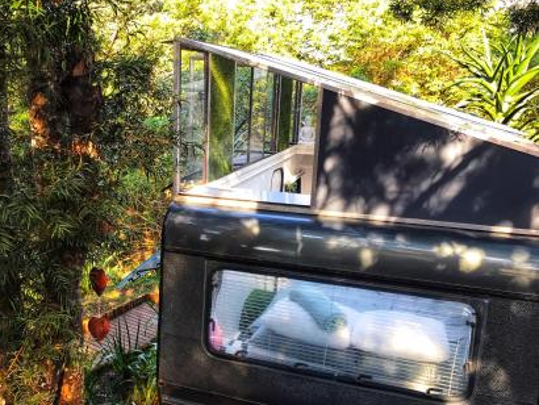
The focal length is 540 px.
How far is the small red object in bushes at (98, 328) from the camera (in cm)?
388.9
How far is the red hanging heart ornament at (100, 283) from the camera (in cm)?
369.5
